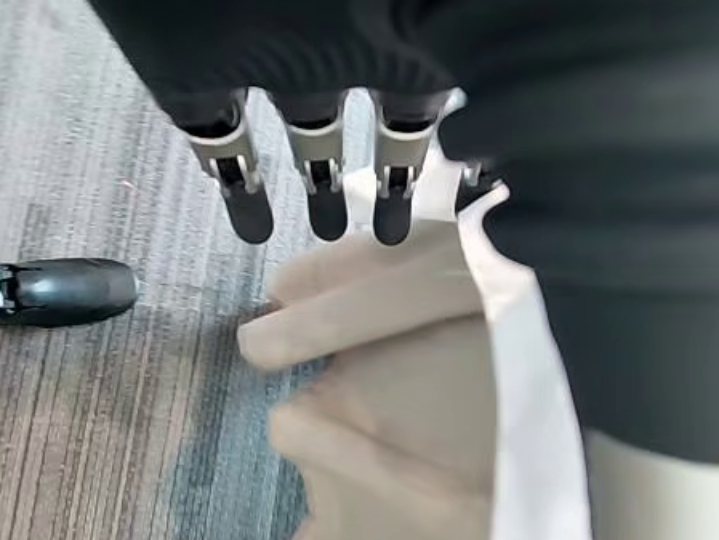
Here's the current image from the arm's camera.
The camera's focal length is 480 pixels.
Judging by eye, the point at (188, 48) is 8 cm from the camera.
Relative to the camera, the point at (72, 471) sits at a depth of 50 cm.
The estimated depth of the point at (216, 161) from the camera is 14 cm.
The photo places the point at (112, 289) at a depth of 51 cm.
